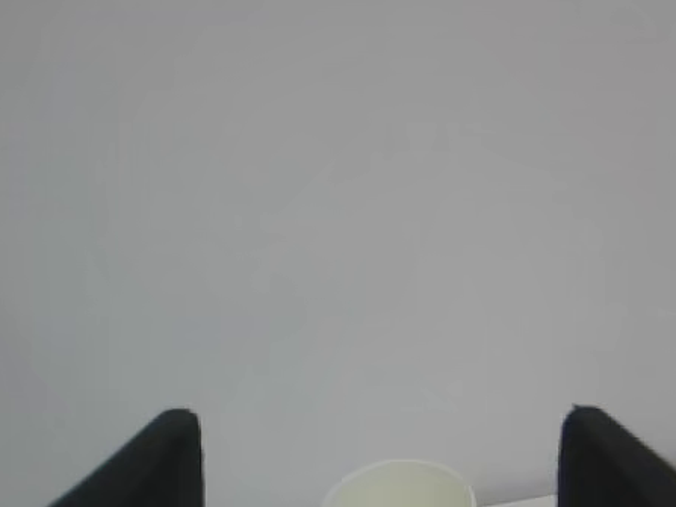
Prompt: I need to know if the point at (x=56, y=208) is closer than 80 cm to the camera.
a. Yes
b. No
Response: a

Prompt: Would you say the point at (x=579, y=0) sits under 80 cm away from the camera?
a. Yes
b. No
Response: a

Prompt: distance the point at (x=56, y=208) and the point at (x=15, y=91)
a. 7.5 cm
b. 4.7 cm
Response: a

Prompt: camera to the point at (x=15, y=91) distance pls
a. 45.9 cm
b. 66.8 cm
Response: a

